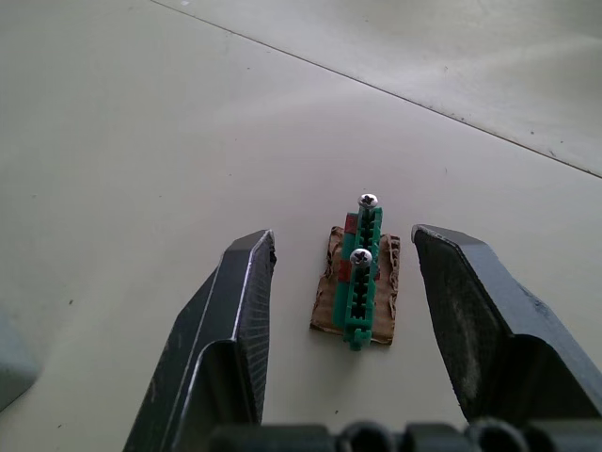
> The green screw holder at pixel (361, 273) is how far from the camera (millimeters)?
Roughly 123 millimeters
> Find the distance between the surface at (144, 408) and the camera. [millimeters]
Roughly 55 millimeters
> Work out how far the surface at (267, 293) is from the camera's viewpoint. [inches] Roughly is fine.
Roughly 4 inches
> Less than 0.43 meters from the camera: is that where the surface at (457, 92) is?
Yes
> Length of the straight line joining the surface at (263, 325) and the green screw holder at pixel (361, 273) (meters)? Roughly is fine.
Roughly 0.05 meters
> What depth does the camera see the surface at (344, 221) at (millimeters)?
Roughly 147 millimeters
